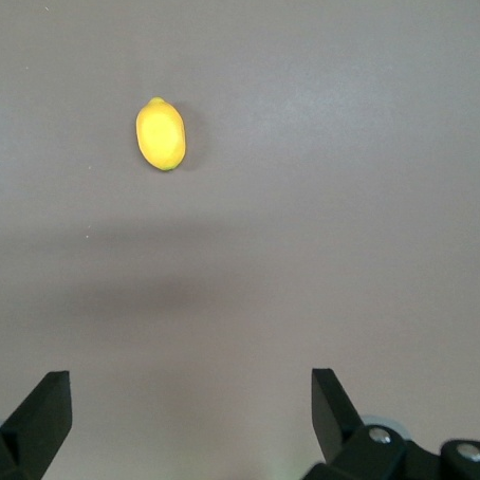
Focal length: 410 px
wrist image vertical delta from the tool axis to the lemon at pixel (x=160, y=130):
0.14 m up
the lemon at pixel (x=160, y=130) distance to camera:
0.50 m
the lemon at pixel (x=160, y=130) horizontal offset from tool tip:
0.06 m left
